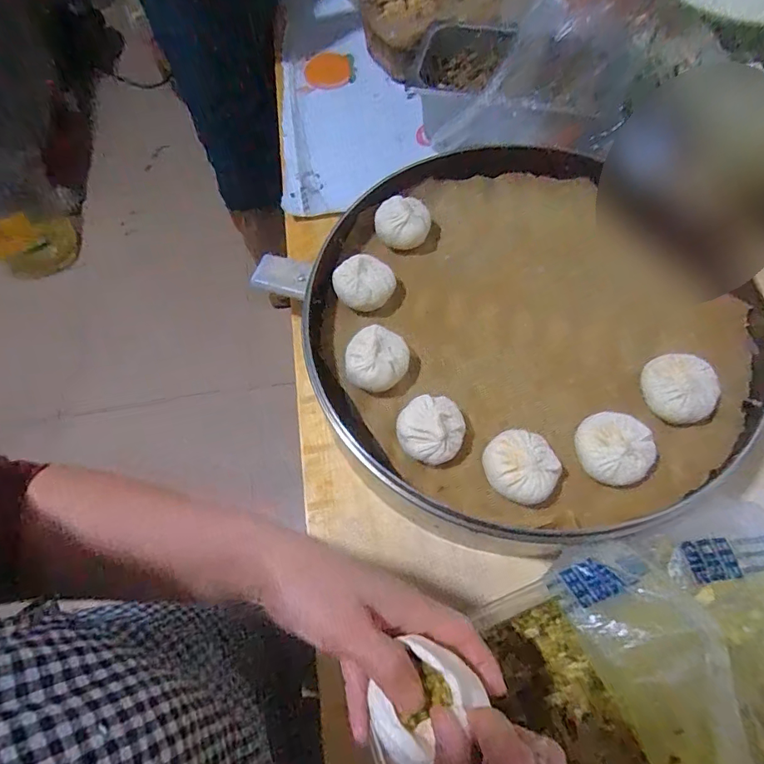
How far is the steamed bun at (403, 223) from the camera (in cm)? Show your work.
Endpoints: (374, 223), (431, 223)
Real size ≈ 6.4 cm
Size in pixels = 431 − 374 = 57 px
Focal length ≈ 470 px
Depth = focal length × real size / size in pixels = 470 × 6.4 / 57 = 52.8 cm
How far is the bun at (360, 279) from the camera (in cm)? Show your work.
Endpoints: (332, 283), (397, 283)
Real size ≈ 6.8 cm
Size in pixels = 397 − 332 = 65 px
Depth = focal length × real size / size in pixels = 470 × 6.8 / 65 = 49.2 cm
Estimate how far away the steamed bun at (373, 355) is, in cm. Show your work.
Endpoints: (375, 323), (375, 393)
Real size ≈ 6.8 cm
Size in pixels = 393 − 323 = 70 px
Depth = focal length × real size / size in pixels = 470 × 6.8 / 70 = 45.7 cm
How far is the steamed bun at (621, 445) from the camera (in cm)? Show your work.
Endpoints: (575, 449), (657, 449)
Real size ≈ 7.2 cm
Size in pixels = 657 − 575 = 82 px
Depth = focal length × real size / size in pixels = 470 × 7.2 / 82 = 41.3 cm
